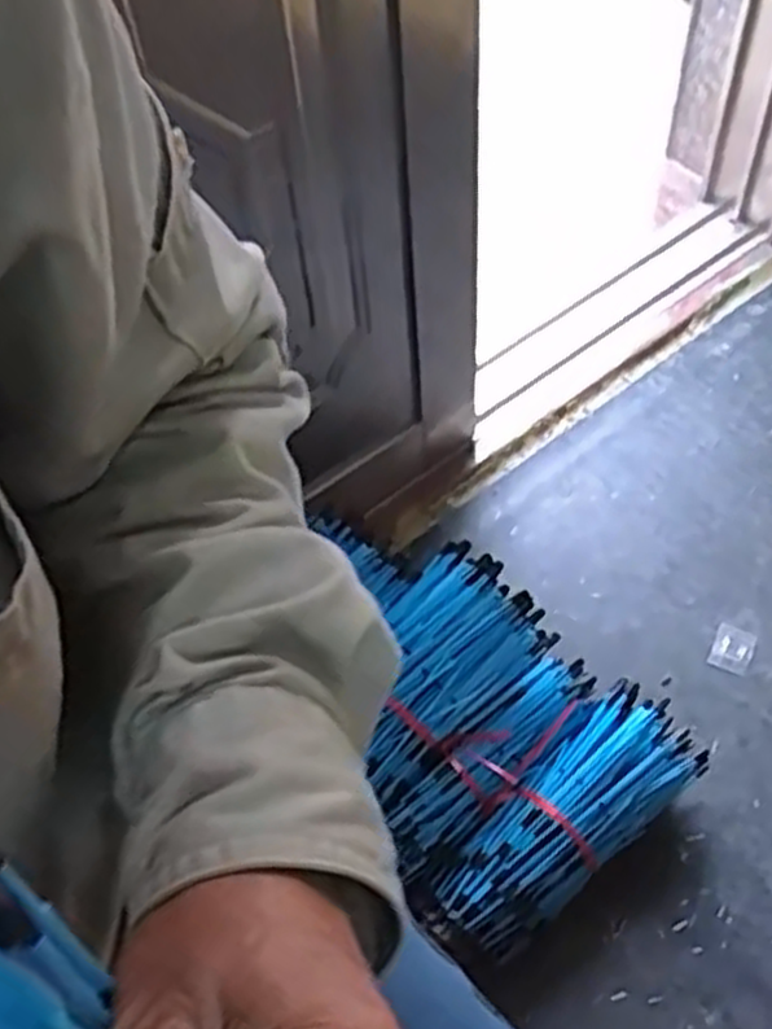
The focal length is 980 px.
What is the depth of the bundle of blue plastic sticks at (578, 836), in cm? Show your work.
Endpoints: (439, 939), (668, 714)
Physical size ≈ 31.8 cm
Apparent size = √((668 - 439)² + (939 - 714)²) = 321 px
Distance = focal length · physical size / apparent size = 980 · 31.8 / 321 = 97.1 cm
